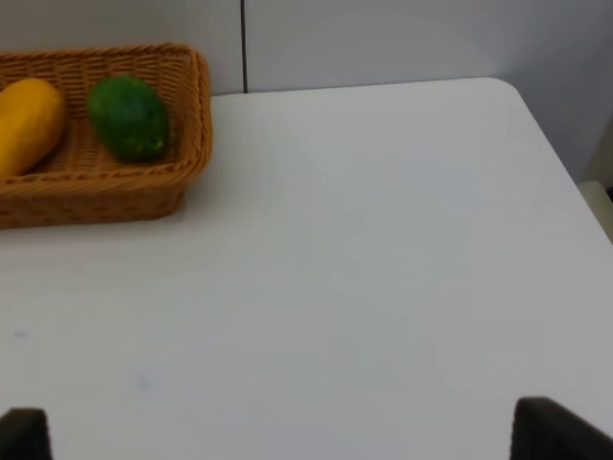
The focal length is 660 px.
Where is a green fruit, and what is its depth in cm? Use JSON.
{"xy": [130, 116], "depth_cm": 55.9}
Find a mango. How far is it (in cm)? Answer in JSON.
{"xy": [11, 126], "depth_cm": 55.4}
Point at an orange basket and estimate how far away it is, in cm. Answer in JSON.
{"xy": [53, 203], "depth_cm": 51.4}
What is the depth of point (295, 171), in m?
0.593
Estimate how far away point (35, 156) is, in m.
0.572
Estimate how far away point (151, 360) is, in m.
0.450
